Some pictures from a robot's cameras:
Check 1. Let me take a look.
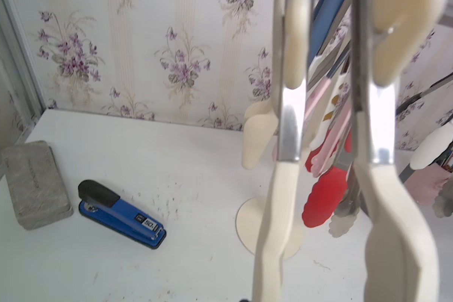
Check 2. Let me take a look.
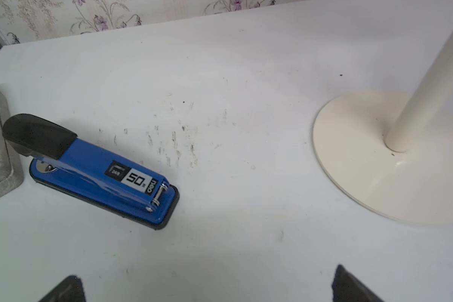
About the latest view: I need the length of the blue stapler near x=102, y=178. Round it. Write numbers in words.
Fifteen centimetres
